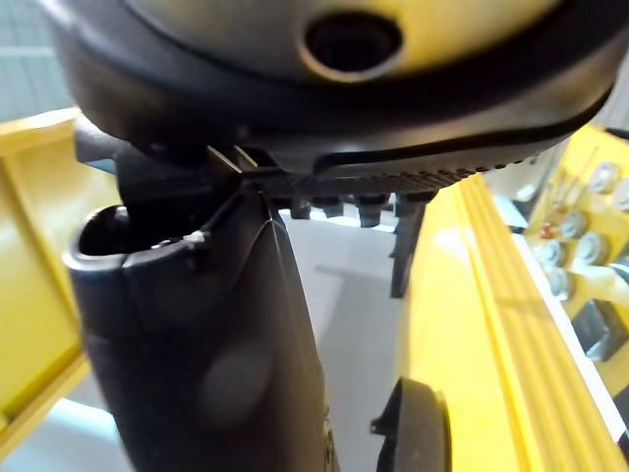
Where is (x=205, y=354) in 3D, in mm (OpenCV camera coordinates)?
(-22, 22, 57)

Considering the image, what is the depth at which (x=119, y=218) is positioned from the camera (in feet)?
0.219

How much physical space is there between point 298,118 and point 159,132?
2.6 centimetres

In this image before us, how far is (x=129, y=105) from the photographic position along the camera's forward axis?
5.2cm

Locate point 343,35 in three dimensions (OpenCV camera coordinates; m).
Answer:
(0.003, -0.030, 0.043)

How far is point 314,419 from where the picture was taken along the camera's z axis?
88 mm

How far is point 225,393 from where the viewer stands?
6.2 centimetres

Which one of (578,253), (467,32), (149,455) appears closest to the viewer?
(467,32)

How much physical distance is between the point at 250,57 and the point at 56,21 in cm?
3.0

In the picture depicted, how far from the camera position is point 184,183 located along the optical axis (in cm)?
6.2

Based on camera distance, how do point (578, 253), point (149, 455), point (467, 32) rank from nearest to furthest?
point (467, 32) < point (149, 455) < point (578, 253)

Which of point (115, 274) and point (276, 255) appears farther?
point (276, 255)

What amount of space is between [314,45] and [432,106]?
2.1 centimetres

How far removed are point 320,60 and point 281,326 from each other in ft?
0.186

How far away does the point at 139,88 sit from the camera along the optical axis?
5.0 centimetres

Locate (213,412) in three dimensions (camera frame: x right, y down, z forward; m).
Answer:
(-0.022, 0.035, 0.062)

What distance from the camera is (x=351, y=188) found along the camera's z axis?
72 mm

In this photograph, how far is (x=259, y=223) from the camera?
0.071 metres

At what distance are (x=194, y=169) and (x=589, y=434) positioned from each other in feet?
0.643

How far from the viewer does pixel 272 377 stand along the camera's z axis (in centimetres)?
7.0

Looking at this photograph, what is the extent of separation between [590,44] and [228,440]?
0.098 m

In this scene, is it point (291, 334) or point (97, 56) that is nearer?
point (97, 56)

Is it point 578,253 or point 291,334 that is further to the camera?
point 578,253
